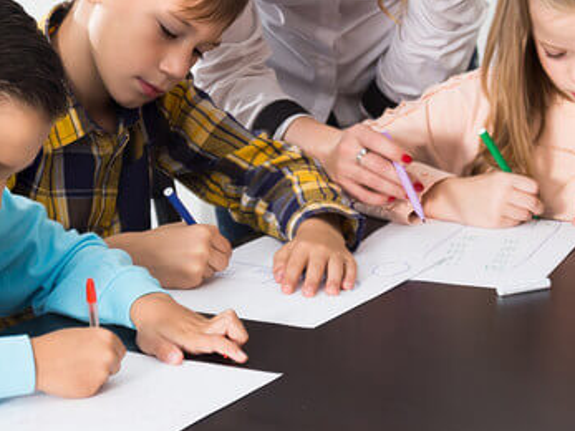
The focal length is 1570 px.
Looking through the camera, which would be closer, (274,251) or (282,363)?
(282,363)

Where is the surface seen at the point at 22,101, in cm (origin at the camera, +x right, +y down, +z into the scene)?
(-24, -10, 140)

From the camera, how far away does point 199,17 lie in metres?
1.82

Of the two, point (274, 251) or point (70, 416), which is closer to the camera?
point (70, 416)

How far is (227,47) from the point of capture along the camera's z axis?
2266 mm

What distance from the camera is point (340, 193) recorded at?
205 cm

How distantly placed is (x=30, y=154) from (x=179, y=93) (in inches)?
26.5

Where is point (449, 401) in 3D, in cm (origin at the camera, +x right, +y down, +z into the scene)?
(14, 16, 135)

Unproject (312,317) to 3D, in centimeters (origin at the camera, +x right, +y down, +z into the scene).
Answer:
(3, 10, 160)

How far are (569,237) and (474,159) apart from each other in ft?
0.97

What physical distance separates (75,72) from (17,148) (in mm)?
524

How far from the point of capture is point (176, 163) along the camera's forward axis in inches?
82.9

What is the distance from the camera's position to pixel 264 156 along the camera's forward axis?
203 centimetres

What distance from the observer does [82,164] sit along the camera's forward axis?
197cm

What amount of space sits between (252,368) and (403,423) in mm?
191

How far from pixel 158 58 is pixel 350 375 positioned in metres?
0.58

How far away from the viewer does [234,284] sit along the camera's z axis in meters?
1.73

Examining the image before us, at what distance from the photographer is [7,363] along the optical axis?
4.36ft

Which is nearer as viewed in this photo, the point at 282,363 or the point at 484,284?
the point at 282,363

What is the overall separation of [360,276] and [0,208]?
1.39ft

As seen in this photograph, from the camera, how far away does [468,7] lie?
240 centimetres
